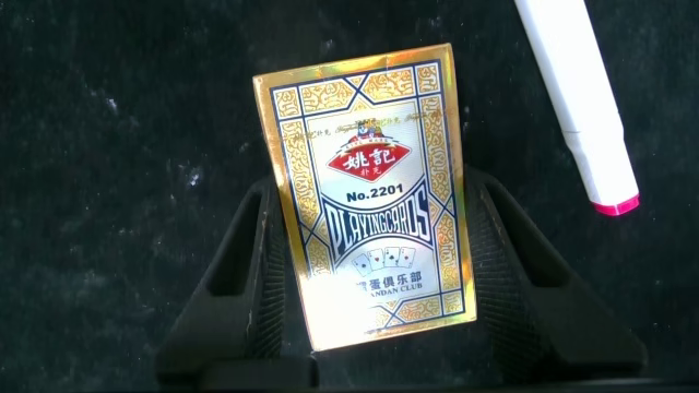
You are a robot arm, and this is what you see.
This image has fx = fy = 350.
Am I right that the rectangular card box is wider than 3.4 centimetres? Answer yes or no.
yes

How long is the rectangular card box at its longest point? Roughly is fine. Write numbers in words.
nine centimetres

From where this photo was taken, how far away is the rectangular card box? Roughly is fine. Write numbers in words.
ten centimetres

